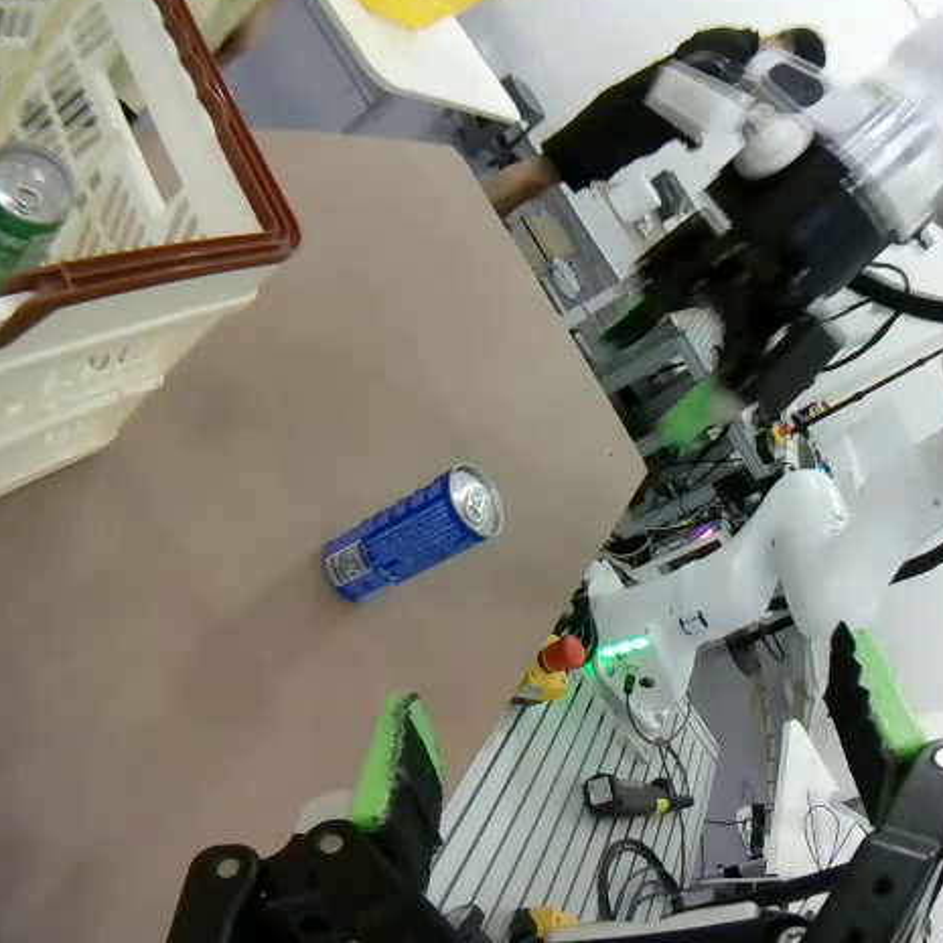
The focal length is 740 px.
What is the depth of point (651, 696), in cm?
104.5
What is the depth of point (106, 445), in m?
0.38
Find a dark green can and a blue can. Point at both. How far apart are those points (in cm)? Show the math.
Dark green can: at (1, 218), depth ≈ 23.6 cm
Blue can: at (412, 532), depth ≈ 47.1 cm
Offset in the image plane ≈ 20.9 cm
Depth offset = 47.1 − 23.6 = 23.5 cm
Total distance = √(offset in the image plane² + depth offset²) = √(20.9² + 23.5²) = 31.4 cm
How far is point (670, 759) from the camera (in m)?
1.07
